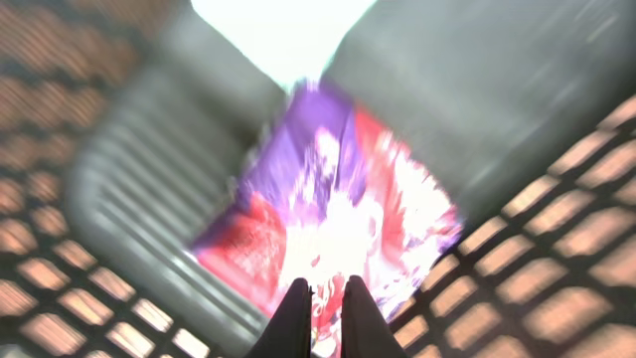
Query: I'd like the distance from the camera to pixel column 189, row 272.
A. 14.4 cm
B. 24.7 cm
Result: B
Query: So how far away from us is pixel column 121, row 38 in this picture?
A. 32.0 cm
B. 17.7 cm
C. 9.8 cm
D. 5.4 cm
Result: B
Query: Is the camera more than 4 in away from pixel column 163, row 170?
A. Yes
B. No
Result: A
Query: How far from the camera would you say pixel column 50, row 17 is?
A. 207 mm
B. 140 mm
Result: B
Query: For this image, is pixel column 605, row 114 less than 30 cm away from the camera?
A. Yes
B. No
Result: A
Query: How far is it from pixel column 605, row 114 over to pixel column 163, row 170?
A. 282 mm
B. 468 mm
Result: A
